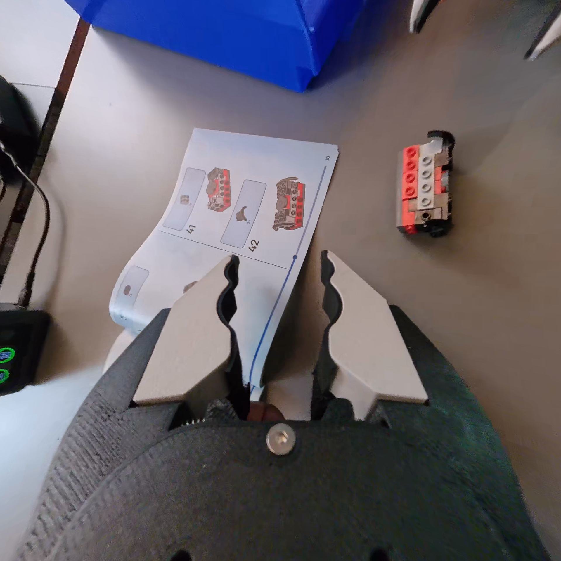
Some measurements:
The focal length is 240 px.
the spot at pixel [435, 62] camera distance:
16.2 centimetres.
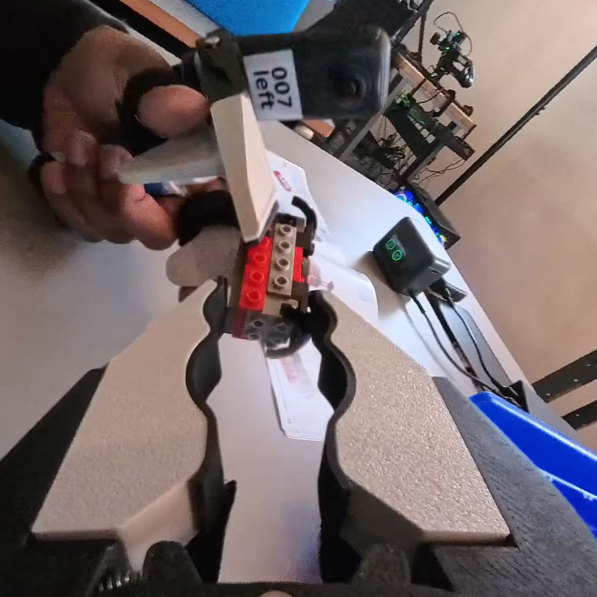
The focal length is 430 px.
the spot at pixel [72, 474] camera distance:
6.7 centimetres.
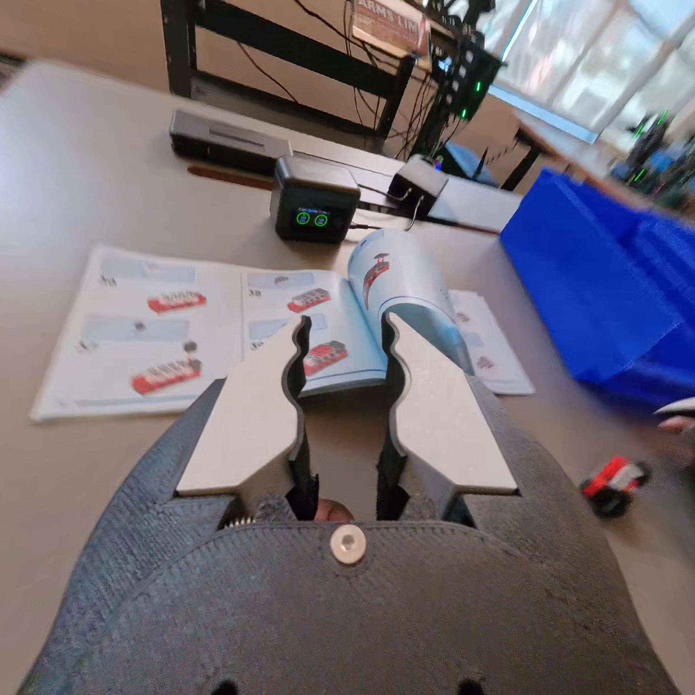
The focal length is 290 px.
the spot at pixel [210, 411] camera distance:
8.2 centimetres.
